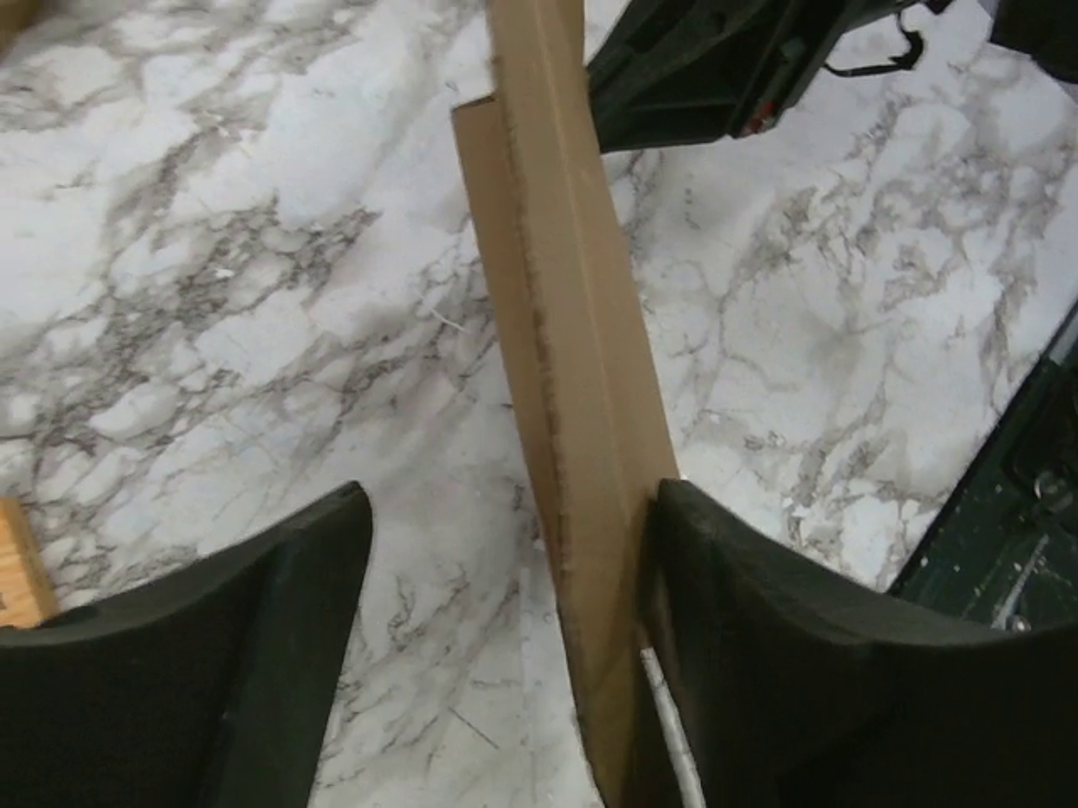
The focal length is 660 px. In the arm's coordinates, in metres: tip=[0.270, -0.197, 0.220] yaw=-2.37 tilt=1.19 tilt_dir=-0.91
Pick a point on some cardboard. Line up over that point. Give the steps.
Cardboard: pixel (590, 463)
Where the gripper would land: (513, 494)
Offset right in the picture ~ 0.009 m
Offset up in the picture ~ 0.001 m
Picture right, in the arm's axes = (cos(yaw), sin(yaw)) = (cos(-2.37), sin(-2.37)) = (-0.717, -0.697)
Picture up, in the arm's axes = (-sin(yaw), cos(yaw)) = (0.697, -0.717)
Move = offset right * picture right + offset up * picture up = 0.009 * (-0.717, -0.697) + 0.001 * (0.697, -0.717) = (-0.006, -0.007) m
Target = tip + move = (0.270, -0.197) + (-0.006, -0.007) = (0.264, -0.204) m
Length of the move = sqrt((-0.006)**2 + (-0.007)**2) = 0.009 m
Lined up to begin with (within 0.02 m)? 0.009 < 0.02, so yes
